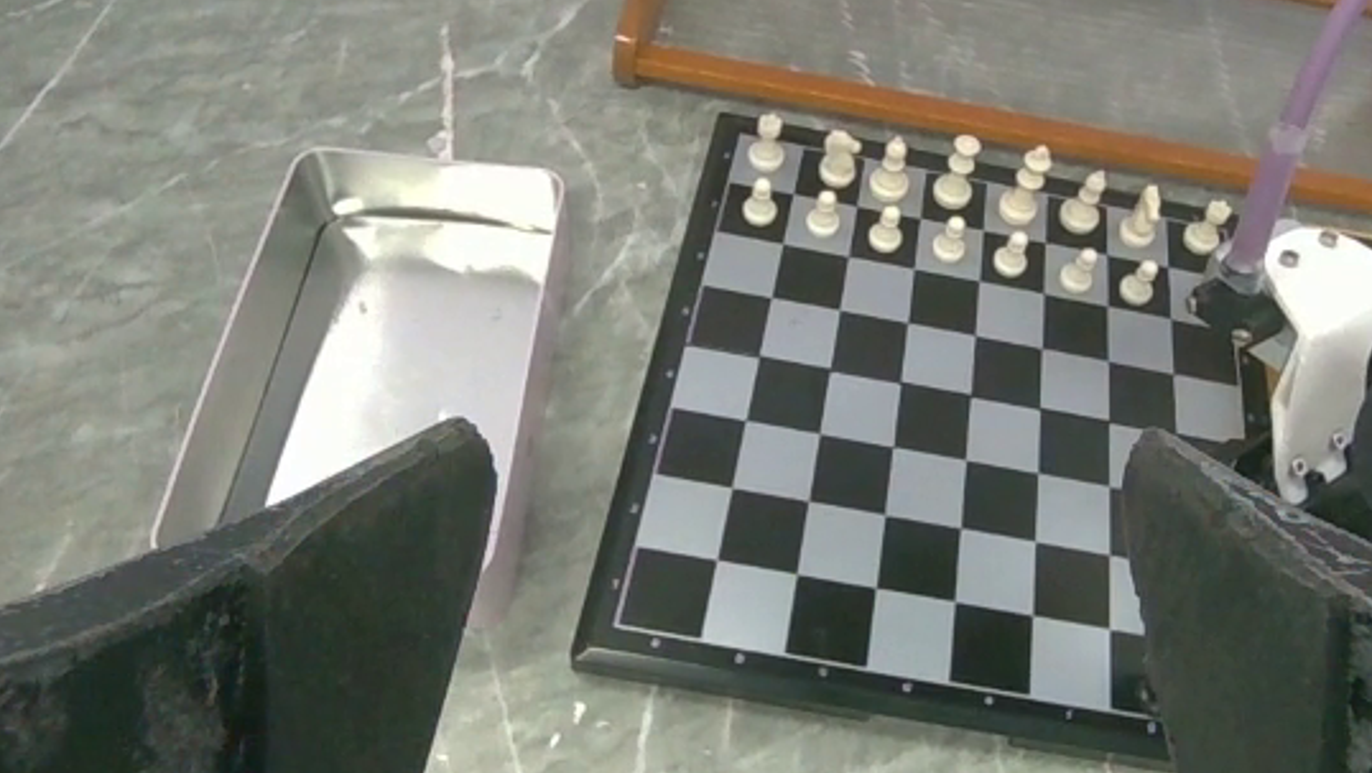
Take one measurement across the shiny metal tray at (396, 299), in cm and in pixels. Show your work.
Physical size: about 12.9 cm
Opposite edges: (227, 327), (539, 404)
Size in pixels = sqrt((539 - 227)^2 + (404 - 327)^2) = 321 px
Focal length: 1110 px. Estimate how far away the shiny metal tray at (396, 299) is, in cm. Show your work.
Depth = focal length * physical size / size in pixels = 1110 * 12.9 / 321 = 44.6 cm
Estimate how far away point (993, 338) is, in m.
0.508
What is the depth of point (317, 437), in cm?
45.3
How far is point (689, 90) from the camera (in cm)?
59.1
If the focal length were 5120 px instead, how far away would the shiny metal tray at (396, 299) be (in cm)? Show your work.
Depth = focal length * physical size / size in pixels = 5120 * 12.9 / 321 = 205.8 cm
